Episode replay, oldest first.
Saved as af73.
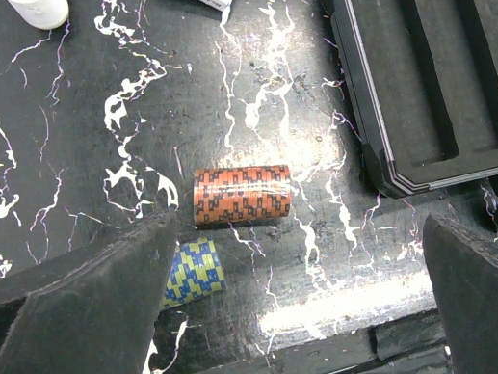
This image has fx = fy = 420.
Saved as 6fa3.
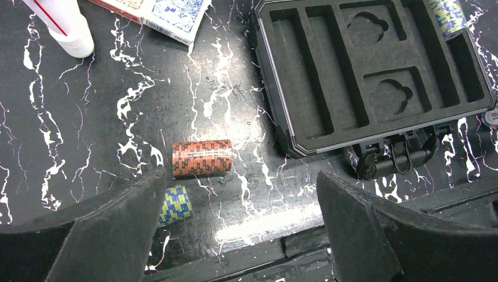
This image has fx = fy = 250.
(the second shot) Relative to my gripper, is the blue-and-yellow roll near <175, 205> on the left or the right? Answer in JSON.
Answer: {"estimate": "left"}
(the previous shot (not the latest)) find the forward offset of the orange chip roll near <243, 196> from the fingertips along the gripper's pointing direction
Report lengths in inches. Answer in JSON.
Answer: {"estimate_in": 3.5}
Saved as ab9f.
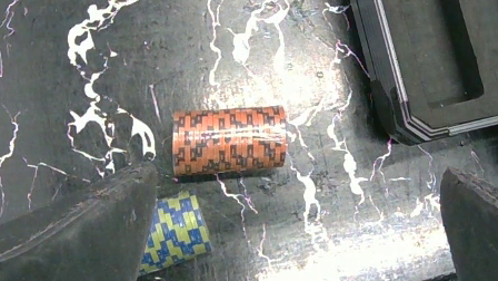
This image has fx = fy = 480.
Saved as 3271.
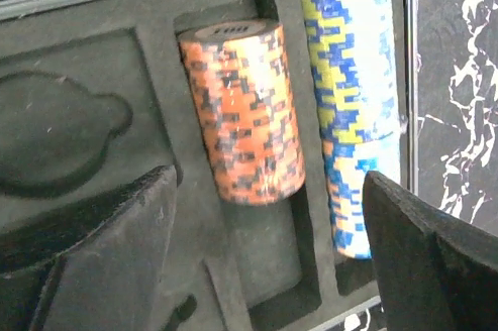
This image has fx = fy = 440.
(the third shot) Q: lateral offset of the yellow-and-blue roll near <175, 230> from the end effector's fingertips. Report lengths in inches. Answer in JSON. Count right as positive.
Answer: {"right_in": -2.8}
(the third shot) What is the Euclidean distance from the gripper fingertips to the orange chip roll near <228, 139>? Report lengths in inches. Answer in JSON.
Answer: {"estimate_in": 5.6}
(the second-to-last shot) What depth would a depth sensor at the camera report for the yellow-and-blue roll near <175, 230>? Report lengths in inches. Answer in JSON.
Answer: {"estimate_in": 10.7}
